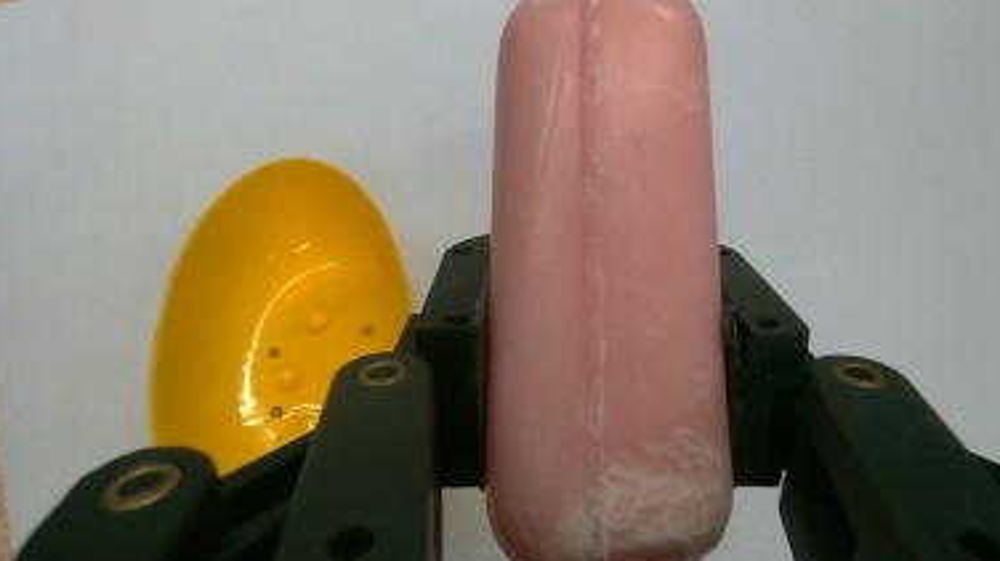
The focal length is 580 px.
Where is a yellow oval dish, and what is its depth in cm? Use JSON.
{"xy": [272, 312], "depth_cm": 19.5}
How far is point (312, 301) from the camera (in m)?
0.199
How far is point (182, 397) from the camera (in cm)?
16.3
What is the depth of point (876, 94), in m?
0.292
